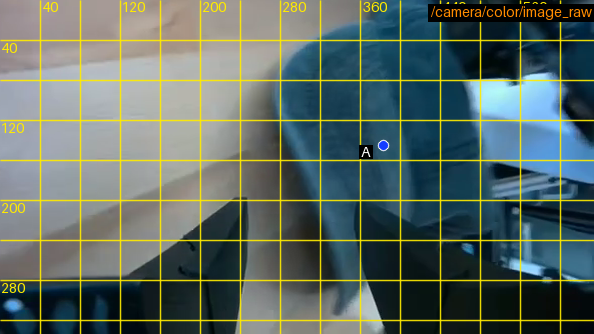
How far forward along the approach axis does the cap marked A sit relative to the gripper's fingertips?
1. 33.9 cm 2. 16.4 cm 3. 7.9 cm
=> 3
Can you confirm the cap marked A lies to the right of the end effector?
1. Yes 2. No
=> 1
